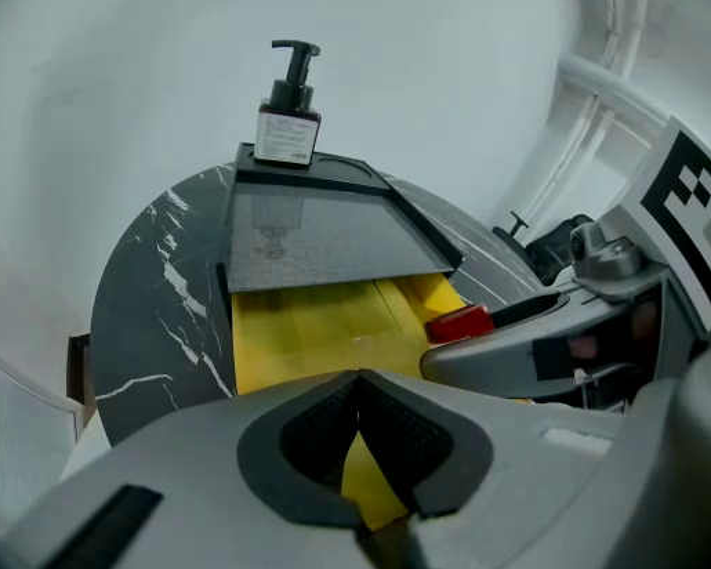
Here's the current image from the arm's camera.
What's the distance from my viewpoint to pixel (395, 383) (mm)?
=> 87 mm.
In this picture, how far from the camera is pixel (402, 296) (mm)?
=> 231 mm.
what is distance of pixel (412, 136) to the camera
Use mm.
=> 660 mm.
What's the 3D distance pixel (507, 299) to pixel (402, 296) (mm)?
=> 232 mm.
Can you measure pixel (412, 136) to pixel (449, 224) (mm)?
=> 462 mm.
Next, the distance between pixel (260, 247) and pixel (399, 218). Use mm.
=> 165 mm.
From where this photo was taken, how far away is pixel (399, 218) (mm)?
=> 237 mm.
Would pixel (260, 247) be farther from the viewpoint than pixel (507, 299)?
=> No.
